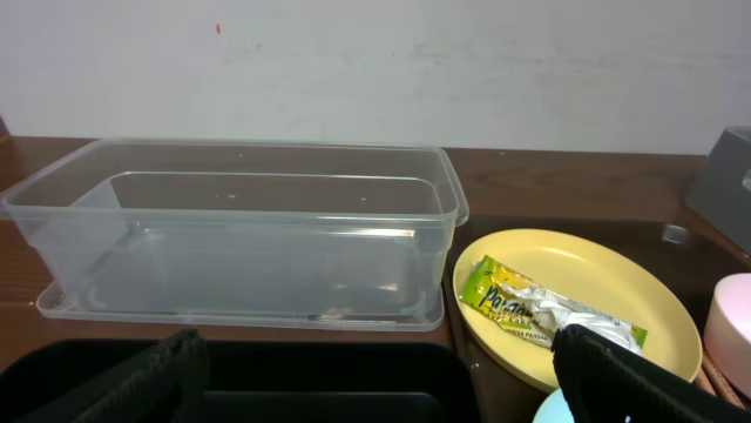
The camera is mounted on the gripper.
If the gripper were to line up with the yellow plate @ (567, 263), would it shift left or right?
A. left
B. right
B
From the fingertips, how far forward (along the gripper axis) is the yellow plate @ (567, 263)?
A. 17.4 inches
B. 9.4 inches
B
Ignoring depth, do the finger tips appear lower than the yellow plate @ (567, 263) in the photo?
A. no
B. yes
B
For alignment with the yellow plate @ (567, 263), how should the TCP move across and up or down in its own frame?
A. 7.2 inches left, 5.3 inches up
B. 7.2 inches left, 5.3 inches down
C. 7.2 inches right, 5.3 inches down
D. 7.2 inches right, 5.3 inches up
C
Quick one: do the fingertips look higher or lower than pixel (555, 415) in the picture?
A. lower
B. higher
B
